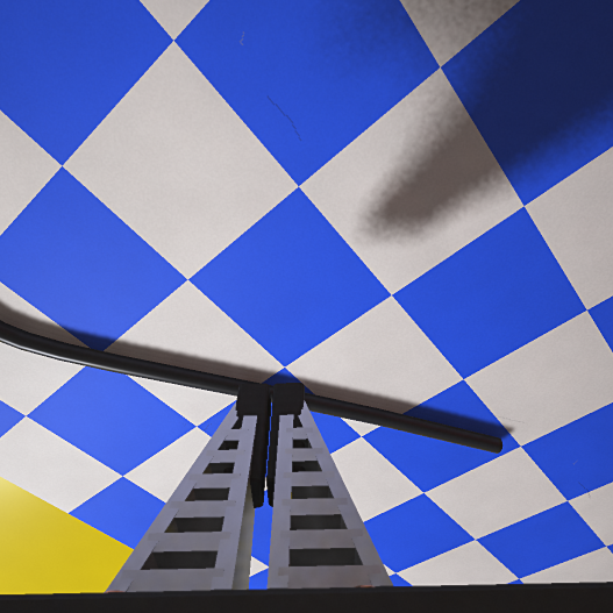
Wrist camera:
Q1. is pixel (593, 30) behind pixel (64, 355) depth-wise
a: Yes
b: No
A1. b

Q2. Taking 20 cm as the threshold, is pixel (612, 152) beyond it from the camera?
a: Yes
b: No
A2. b

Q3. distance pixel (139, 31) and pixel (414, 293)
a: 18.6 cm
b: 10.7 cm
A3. b

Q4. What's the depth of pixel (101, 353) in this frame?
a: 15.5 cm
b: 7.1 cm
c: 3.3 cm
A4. a

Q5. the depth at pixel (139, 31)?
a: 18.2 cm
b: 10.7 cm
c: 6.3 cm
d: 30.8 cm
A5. b

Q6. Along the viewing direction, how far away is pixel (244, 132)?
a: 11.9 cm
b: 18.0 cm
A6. a

